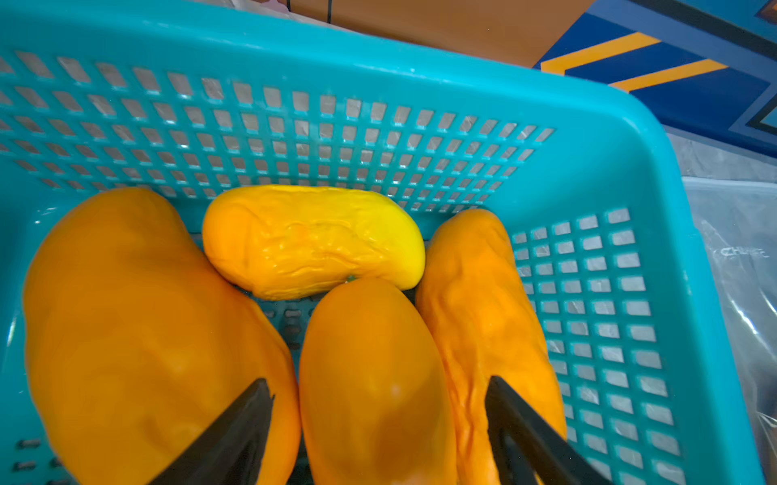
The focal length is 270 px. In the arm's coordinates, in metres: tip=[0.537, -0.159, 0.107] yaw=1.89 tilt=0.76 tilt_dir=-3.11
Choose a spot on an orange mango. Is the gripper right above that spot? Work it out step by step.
Orange mango: at (370, 336)
Where the gripper would land: (377, 388)
Error right in the image ≈ -0.002 m
Error up in the image ≈ 0.016 m
Image right, in the arm's axes = (cos(yaw), sin(yaw)) = (cos(1.89), sin(1.89)) = (-0.314, 0.949)
Image up, in the arm's axes = (-sin(yaw), cos(yaw)) = (-0.949, -0.314)
Move = error right * image right + error up * image up = -0.002 * (-0.314, 0.949) + 0.016 * (-0.949, -0.314) = (-0.015, -0.007) m
Target = tip + move = (0.537, -0.159) + (-0.015, -0.007) = (0.522, -0.166) m
Length of the move = sqrt((-0.015)^2 + (-0.007)^2) = 0.017 m
Lined up (within 0.02 m)? 0.017 < 0.02, so yes
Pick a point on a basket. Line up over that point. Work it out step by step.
Basket: at (610, 125)
Where the gripper would land: (377, 388)
Error right in the image ≈ 0.106 m
Error up in the image ≈ 0.103 m
Image right, in the arm's axes = (cos(yaw), sin(yaw)) = (cos(1.89), sin(1.89)) = (-0.314, 0.949)
Image up, in the arm's axes = (-sin(yaw), cos(yaw)) = (-0.949, -0.314)
Move = error right * image right + error up * image up = 0.106 * (-0.314, 0.949) + 0.103 * (-0.949, -0.314) = (-0.131, 0.068) m
Target = tip + move = (0.537, -0.159) + (-0.131, 0.068) = (0.406, -0.091) m
Length of the move = sqrt((-0.131)^2 + 0.068^2) = 0.148 m
Lined up already (within 0.02 m)? 0.148 >= 0.02, so no
